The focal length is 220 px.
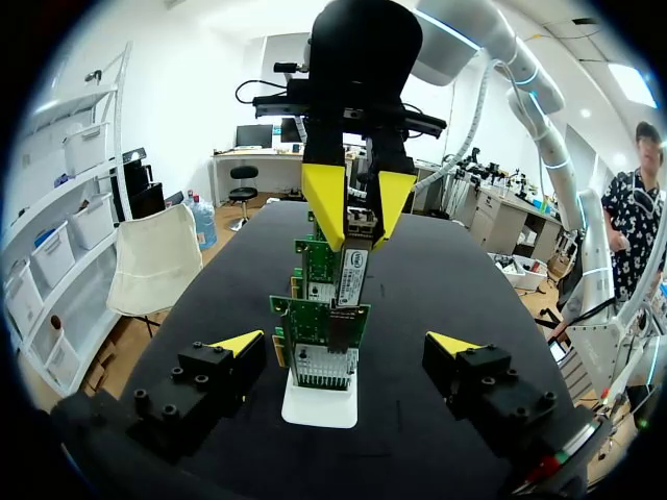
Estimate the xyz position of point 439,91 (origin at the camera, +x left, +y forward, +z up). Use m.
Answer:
(-1.290, 2.141, 2.215)

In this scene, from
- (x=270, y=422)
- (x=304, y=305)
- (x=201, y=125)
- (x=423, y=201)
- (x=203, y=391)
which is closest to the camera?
(x=203, y=391)

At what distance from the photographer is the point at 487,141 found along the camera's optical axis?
91.06 inches

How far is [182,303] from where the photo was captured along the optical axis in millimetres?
289

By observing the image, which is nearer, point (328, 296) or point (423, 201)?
point (328, 296)

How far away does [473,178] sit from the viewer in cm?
188.4

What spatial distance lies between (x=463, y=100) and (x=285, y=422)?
3.489 m

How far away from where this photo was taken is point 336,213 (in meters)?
0.114

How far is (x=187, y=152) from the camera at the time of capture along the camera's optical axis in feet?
5.824

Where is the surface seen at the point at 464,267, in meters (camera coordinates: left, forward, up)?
(-0.290, 0.472, -0.030)

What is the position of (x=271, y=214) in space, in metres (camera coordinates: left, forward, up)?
(0.216, 0.625, 0.122)

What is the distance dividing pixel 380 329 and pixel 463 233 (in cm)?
50.8

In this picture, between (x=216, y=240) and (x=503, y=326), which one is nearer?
(x=503, y=326)

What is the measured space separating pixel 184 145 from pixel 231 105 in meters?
1.087

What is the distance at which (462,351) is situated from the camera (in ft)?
0.240

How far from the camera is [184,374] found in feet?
0.178

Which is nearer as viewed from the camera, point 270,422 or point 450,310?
point 270,422

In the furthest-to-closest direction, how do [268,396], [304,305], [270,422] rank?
[268,396], [270,422], [304,305]

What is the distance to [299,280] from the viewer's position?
220 mm

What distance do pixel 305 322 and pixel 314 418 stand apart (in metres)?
0.130

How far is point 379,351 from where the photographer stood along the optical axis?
0.892 ft

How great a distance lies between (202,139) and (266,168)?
3.491ft

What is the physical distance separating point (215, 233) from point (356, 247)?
2.093 m
